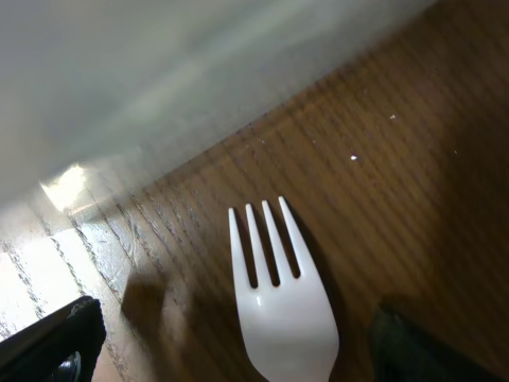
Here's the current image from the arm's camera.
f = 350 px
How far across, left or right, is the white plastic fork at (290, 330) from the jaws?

1.7 cm right

